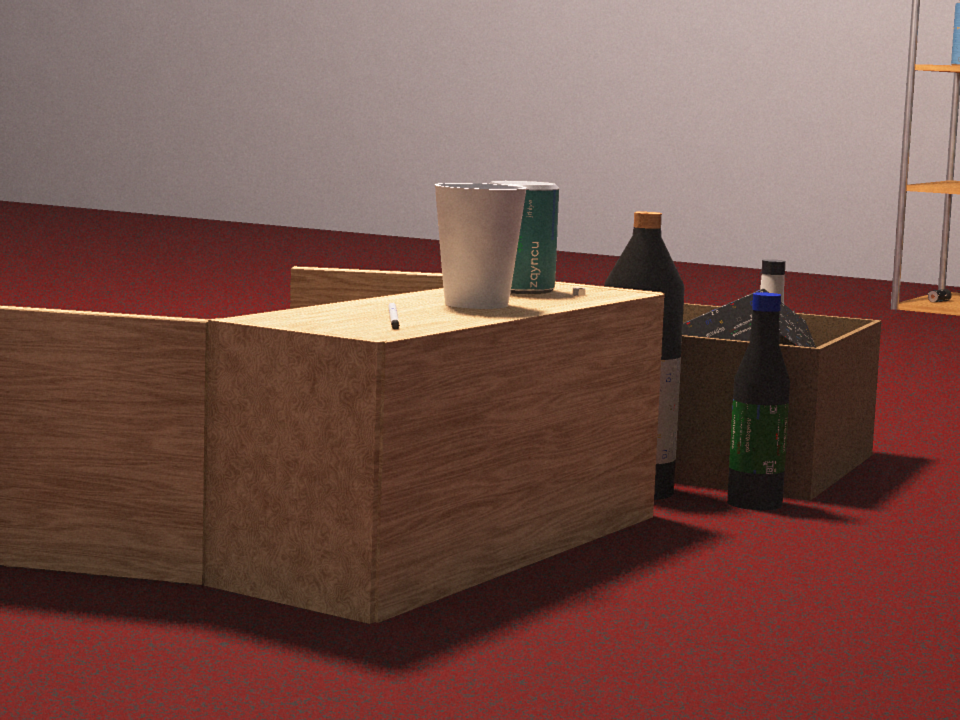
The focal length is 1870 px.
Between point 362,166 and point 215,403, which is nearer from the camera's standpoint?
point 215,403

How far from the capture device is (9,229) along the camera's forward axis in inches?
195.42

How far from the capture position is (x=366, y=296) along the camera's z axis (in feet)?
6.740

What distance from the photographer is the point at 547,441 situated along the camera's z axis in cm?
176.4

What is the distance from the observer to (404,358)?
154.8 cm

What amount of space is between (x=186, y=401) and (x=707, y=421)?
2.325 feet

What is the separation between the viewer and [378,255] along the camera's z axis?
15.174 ft

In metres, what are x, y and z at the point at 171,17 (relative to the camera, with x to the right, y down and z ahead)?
(-0.907, -1.007, 5.503)

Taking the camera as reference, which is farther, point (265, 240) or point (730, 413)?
point (265, 240)

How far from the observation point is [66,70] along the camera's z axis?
225.88 inches

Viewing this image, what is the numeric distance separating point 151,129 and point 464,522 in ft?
13.569

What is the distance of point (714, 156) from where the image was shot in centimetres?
466.4

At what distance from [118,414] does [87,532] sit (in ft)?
0.368

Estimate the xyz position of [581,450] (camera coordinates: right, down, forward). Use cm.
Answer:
(9.9, 8.8, 182.2)

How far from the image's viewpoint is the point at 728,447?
6.908 ft

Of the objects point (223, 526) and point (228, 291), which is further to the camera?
point (228, 291)

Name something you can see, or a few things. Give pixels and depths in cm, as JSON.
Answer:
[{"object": "cup", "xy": [478, 242], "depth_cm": 174.4}]
